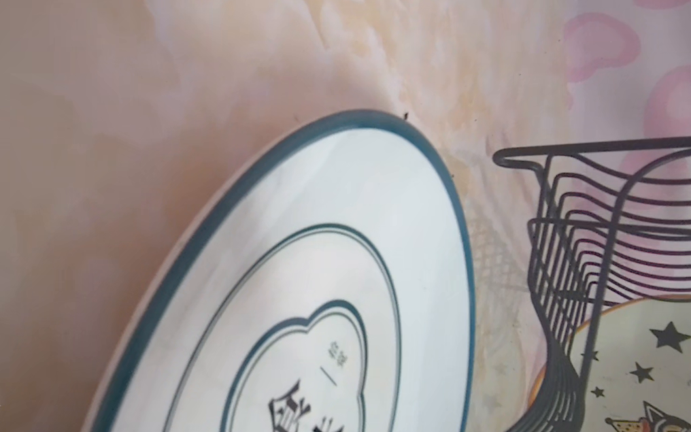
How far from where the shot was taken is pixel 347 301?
6.65 inches

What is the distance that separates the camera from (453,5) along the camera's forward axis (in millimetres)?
236

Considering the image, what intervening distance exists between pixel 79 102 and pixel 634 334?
1.572ft

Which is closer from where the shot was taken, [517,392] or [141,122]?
[141,122]

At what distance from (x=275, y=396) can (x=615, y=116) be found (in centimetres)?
46.5

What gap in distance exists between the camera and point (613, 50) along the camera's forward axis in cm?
46.9

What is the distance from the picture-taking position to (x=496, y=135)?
0.312 metres

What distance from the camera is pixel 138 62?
9.5 cm

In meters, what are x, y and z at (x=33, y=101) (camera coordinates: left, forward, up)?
(0.058, 0.075, 0.021)

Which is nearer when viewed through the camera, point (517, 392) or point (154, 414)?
point (154, 414)

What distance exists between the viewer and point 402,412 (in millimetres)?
217

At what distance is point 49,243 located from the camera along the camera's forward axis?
3.10 inches

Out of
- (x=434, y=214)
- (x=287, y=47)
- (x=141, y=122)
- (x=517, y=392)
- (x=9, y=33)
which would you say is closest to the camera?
(x=9, y=33)

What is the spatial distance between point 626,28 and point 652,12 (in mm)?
17

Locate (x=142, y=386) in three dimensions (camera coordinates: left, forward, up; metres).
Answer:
(0.044, 0.091, -0.035)

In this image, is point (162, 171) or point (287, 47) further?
point (287, 47)

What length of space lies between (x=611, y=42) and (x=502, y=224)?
21.4 centimetres

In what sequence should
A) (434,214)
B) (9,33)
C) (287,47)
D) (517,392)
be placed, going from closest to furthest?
(9,33), (287,47), (434,214), (517,392)

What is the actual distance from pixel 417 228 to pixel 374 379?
0.059 metres

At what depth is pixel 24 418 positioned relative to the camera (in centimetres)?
7.6

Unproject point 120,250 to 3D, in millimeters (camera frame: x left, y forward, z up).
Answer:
(50, 93, -7)

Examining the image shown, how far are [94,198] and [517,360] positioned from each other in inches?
15.29

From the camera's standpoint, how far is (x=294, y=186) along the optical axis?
5.07 inches
